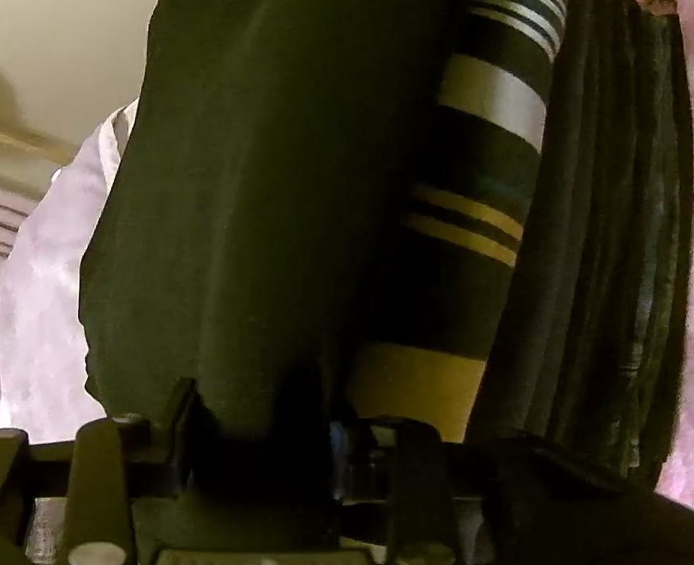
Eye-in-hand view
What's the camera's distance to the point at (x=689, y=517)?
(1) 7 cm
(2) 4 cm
(1) 7 cm

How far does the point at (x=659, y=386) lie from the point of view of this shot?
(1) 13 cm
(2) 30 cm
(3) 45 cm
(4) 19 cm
(2) 30 cm

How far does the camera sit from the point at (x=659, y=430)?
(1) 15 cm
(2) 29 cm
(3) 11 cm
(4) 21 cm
(2) 29 cm

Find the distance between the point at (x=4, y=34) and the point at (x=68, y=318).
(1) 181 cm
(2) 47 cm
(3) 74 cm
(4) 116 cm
(4) 116 cm

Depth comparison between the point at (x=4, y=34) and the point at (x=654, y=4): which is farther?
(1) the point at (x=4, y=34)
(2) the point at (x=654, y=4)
(1) the point at (x=4, y=34)

